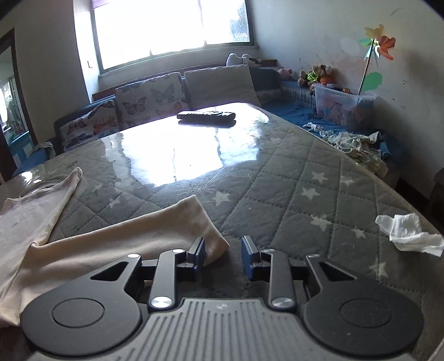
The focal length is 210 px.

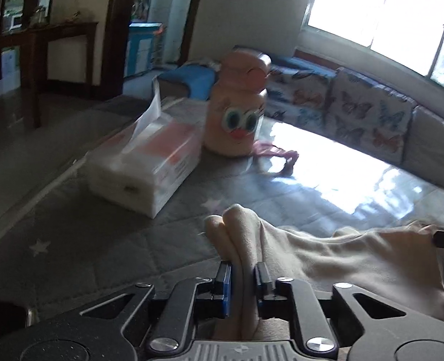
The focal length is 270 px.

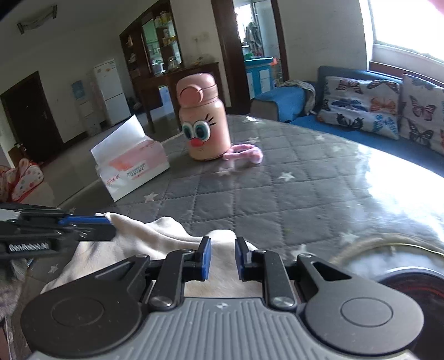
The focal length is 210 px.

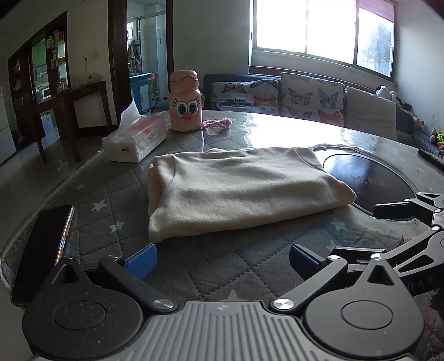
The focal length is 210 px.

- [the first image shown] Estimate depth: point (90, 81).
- 1659 mm
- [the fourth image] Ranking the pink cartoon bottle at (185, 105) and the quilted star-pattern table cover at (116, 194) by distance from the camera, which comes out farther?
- The pink cartoon bottle
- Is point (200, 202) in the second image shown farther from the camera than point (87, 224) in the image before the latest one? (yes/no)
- Yes
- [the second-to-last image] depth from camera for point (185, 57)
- 2529 mm
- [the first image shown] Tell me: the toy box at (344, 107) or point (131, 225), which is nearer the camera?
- Point (131, 225)
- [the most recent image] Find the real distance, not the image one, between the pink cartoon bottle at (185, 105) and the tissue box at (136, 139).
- 166 mm
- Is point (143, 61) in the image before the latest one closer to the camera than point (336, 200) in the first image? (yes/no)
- No
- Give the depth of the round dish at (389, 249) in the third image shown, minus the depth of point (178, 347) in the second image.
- 109 mm
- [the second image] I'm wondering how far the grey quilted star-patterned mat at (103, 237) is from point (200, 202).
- 117 mm
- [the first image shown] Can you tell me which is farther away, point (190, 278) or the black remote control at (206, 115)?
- The black remote control at (206, 115)
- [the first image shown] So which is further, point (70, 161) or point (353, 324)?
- Point (70, 161)
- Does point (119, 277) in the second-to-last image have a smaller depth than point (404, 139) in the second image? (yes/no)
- Yes
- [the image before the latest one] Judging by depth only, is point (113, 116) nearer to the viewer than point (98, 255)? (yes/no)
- No
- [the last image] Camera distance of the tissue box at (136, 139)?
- 335 mm
